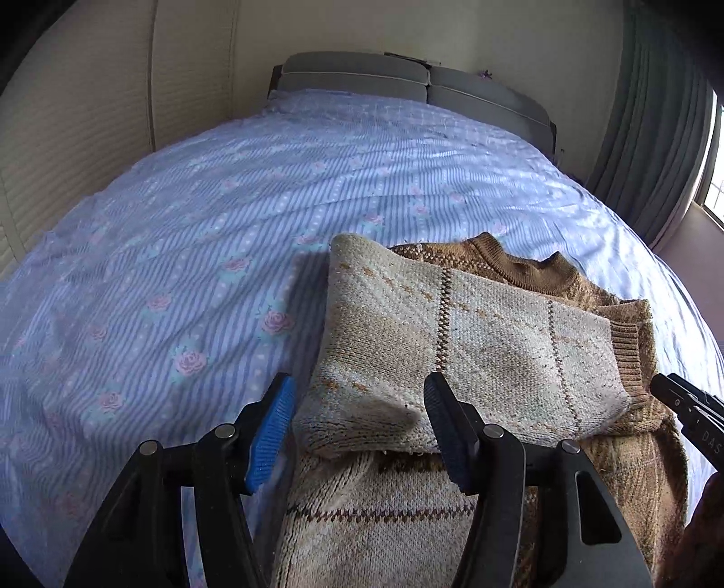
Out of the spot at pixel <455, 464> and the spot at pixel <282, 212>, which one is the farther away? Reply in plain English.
In this photo, of the spot at pixel <455, 464> and the spot at pixel <282, 212>, the more distant one is the spot at pixel <282, 212>.
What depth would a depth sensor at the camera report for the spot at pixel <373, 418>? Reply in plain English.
In camera coordinates, the spot at pixel <373, 418> has a depth of 0.121 meters.
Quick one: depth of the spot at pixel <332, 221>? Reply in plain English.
The distance between the camera and the spot at pixel <332, 221> comes out to 0.262 meters.
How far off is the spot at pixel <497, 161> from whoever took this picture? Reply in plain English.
Measured from the camera, the spot at pixel <497, 161> is 0.634 meters away.
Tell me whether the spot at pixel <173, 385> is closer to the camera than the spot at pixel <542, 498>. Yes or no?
no
